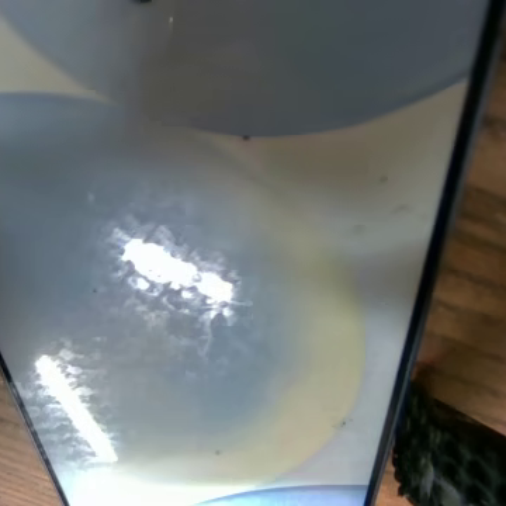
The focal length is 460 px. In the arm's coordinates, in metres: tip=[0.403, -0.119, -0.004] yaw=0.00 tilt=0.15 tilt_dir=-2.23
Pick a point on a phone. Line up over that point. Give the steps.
Phone: pixel (187, 156)
Where the gripper would land: (182, 415)
Gap right in the picture ~ 0.000 m
Gap up in the picture ~ 0.057 m
Picture right, in the arm's axes = (cos(yaw), sin(yaw)) = (cos(0.00), sin(0.00)) = (1.000, 0.000)
Picture up, in the arm's axes = (-sin(yaw), cos(yaw)) = (0.000, 1.000)
Move = gap right * picture right + gap up * picture up = 0.000 * (1.000, 0.000) + 0.057 * (0.000, 1.000) = (0.000, 0.057) m
Target = tip + move = (0.403, -0.119) + (0.000, 0.057) = (0.403, -0.062) m
Distance to move = sqrt(0.000**2 + 0.057**2) = 0.057 m
Lined up before moving (within 0.02 m)? 0.057 >= 0.02, so no
